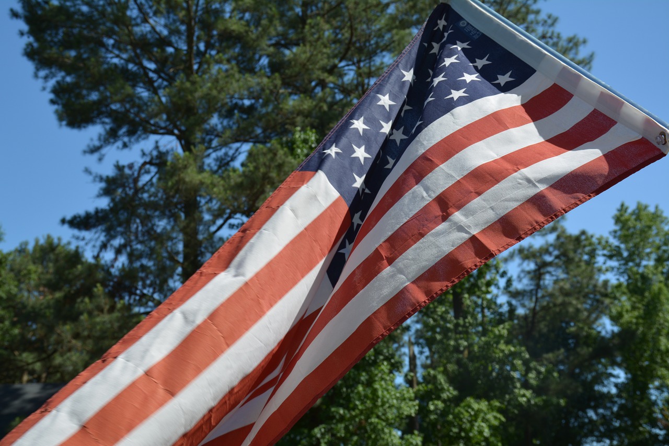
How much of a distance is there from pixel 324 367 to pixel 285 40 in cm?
1657

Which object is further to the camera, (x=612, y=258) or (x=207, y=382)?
(x=612, y=258)

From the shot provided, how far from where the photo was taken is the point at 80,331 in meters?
13.8

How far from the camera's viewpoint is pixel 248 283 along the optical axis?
2859 millimetres

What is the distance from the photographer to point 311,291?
3141 mm

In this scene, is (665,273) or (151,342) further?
(665,273)

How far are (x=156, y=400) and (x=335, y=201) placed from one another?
1478mm

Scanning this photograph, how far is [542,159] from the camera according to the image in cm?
317

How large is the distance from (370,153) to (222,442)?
1.75 m

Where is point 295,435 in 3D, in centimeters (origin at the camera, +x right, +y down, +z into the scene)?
(-89, 476, 1415)

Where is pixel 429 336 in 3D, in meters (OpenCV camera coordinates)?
(3.11, 3.73, 20.64)

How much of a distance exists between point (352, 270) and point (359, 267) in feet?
0.16

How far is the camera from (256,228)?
3.12m

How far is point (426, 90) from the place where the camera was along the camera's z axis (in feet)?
12.8

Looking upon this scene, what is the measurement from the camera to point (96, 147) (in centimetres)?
1580

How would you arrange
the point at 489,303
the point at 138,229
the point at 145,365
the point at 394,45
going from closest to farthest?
the point at 145,365, the point at 138,229, the point at 394,45, the point at 489,303

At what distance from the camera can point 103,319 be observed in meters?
13.1

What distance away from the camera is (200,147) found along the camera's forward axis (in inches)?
567

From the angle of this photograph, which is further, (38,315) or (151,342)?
(38,315)

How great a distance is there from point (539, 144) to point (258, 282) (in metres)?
1.62

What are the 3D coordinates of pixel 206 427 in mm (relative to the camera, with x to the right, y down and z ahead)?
(-507, 807, 2488)

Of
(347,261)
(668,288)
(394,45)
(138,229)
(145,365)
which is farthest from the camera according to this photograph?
(668,288)

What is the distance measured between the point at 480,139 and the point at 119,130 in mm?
13976
